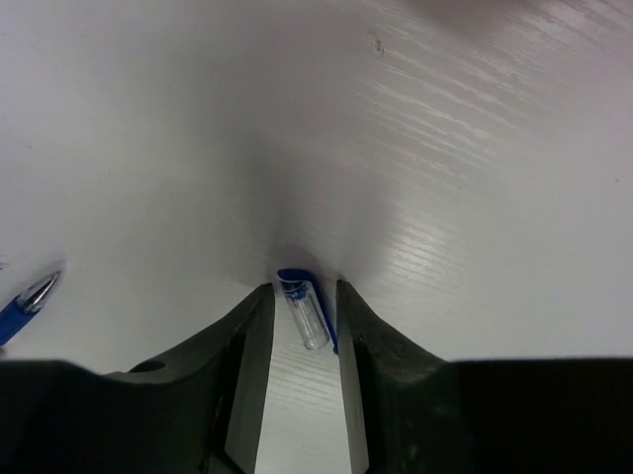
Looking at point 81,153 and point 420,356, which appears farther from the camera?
point 81,153

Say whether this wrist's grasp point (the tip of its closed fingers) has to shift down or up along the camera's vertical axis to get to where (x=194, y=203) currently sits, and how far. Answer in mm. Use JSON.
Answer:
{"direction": "up", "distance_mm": 32}

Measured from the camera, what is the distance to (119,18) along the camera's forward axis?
4.21 inches

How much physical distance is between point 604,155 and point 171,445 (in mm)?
136

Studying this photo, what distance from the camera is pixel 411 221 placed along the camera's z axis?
0.13m

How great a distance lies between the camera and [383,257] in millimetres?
142

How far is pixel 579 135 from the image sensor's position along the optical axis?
4.53 inches

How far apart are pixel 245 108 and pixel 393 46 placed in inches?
1.80

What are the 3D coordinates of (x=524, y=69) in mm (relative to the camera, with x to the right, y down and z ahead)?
(57, -47, 107)

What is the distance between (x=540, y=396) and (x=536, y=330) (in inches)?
5.62

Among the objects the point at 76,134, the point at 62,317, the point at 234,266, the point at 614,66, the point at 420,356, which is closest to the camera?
the point at 420,356

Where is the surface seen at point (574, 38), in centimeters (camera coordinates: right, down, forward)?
(6.8, -5.3, 10.2)

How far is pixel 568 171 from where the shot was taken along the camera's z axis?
0.12m

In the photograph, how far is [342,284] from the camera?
141 millimetres

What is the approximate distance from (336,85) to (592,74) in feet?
0.23

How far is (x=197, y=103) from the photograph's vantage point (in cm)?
11.8

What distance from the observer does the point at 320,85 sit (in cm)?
11.3

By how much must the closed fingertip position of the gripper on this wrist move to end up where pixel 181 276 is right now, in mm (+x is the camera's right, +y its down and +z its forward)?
(-48, -5, 4)

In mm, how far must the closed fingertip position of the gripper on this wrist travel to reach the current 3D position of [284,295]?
10

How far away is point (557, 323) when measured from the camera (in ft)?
0.50

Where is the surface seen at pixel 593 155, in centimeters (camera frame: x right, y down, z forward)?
(8.4, -2.6, 11.8)

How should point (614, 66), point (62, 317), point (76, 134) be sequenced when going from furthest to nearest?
point (62, 317), point (76, 134), point (614, 66)

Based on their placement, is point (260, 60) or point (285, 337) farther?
point (285, 337)

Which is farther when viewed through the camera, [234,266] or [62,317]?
[62,317]

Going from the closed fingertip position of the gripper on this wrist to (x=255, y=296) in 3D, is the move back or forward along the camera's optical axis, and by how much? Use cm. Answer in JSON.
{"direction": "back", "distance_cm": 2.1}

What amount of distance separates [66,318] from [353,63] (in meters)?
0.16

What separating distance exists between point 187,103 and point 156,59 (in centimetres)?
1.4
